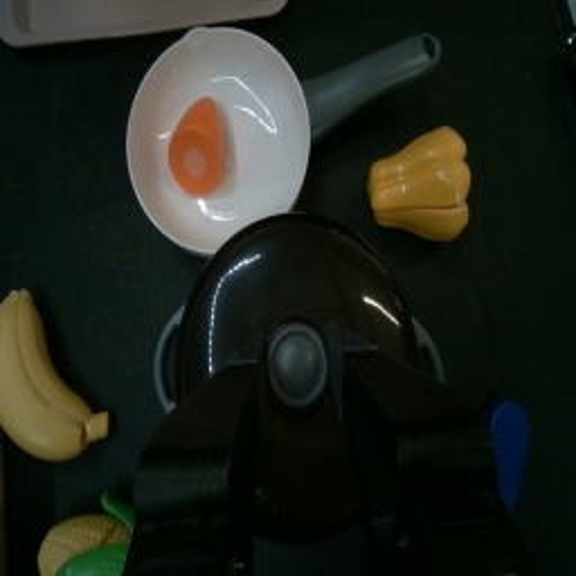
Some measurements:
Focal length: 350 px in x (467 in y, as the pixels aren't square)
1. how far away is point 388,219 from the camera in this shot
22.0 centimetres.
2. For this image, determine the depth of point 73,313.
23.3 centimetres.
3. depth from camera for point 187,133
21.9 centimetres.
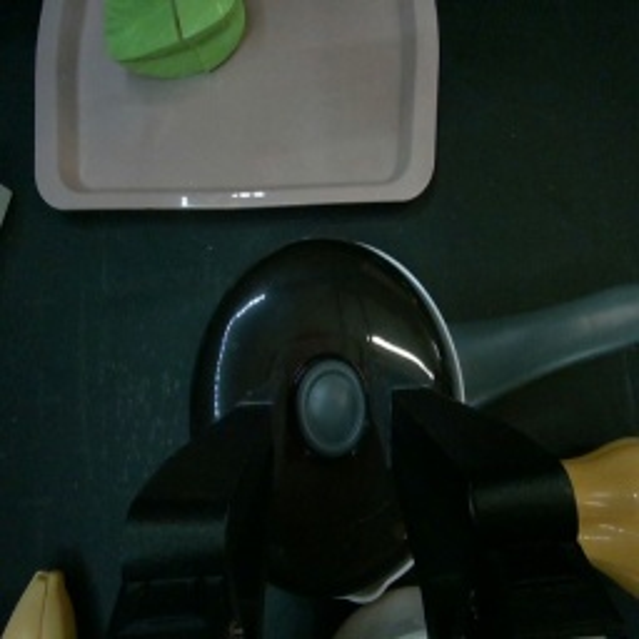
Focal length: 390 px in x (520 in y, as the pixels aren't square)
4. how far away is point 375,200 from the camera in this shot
20.4 centimetres.
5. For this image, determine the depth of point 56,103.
21.2 centimetres.
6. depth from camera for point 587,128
21.6 centimetres.
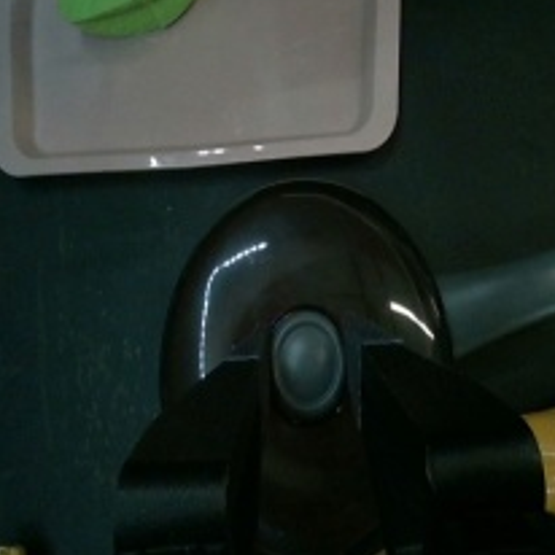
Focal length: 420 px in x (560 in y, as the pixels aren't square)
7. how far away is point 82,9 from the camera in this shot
21.3 centimetres.
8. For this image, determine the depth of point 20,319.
22.3 centimetres.
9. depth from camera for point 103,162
22.1 centimetres.
